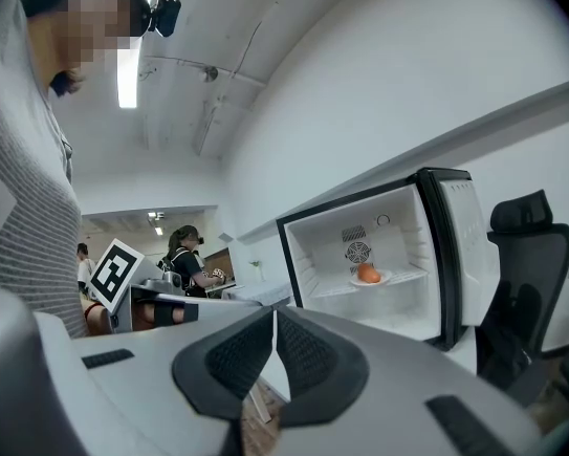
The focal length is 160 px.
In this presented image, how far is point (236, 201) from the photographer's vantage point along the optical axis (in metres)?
2.402

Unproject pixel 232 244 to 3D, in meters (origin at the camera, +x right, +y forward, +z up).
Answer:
(-0.913, 2.657, -0.293)

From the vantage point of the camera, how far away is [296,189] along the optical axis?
1.431 meters

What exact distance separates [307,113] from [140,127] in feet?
8.182

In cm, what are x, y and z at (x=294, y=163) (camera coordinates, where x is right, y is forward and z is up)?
(10.0, 139.5, 59.4)

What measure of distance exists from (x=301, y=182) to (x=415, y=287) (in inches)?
44.84

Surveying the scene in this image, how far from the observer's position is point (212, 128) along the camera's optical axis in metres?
2.059

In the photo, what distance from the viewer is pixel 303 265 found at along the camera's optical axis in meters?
0.503

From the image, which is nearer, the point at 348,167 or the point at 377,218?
the point at 377,218

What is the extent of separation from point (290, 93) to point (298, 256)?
1.601 meters

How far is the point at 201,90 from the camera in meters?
1.511

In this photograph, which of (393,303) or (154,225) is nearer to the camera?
(393,303)

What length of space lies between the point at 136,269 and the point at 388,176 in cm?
120.8

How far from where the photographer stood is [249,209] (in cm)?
211.2

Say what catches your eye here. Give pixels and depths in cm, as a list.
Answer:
- plate [385,275]: 45.1 cm

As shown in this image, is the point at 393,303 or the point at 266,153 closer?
the point at 393,303

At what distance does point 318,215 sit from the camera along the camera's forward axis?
0.433 meters

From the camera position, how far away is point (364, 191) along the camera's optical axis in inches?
15.18
